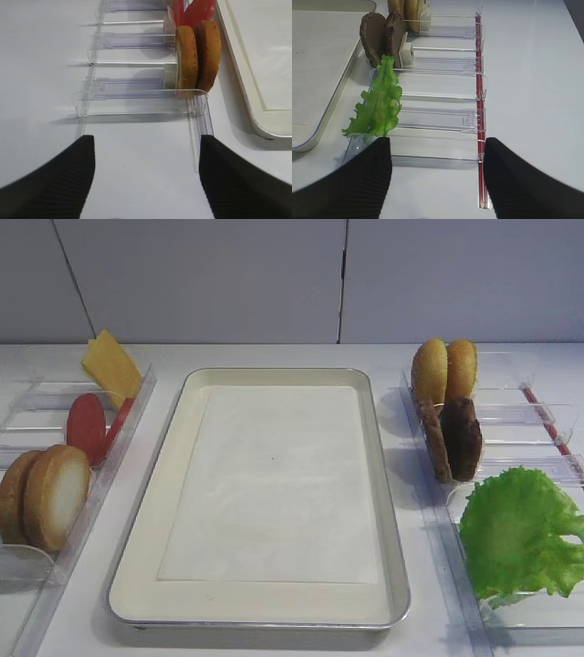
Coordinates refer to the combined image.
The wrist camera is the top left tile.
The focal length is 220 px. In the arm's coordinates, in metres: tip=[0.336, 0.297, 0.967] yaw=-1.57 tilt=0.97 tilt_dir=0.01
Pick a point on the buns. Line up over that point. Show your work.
Buns: pixel (195, 57)
Going straight down, the gripper lands at: (147, 203)
Error right in the picture ≈ 0.056 m
Error up in the picture ≈ 0.142 m
Picture right, in the arm's axes = (cos(yaw), sin(yaw)) = (cos(-1.57), sin(-1.57)) = (0.001, -1.000)
Picture up, in the arm's axes = (-sin(yaw), cos(yaw)) = (1.000, 0.001)
Move = error right * picture right + error up * picture up = 0.056 * (0.001, -1.000) + 0.142 * (1.000, 0.001) = (0.142, -0.056) m
Goal = tip + move = (0.336, 0.297) + (0.142, -0.056) = (0.478, 0.241) m
Distance to move = sqrt(0.142^2 + (-0.056)^2) = 0.153 m
Lined up before moving (within 0.02 m)? 0.153 >= 0.02, so no
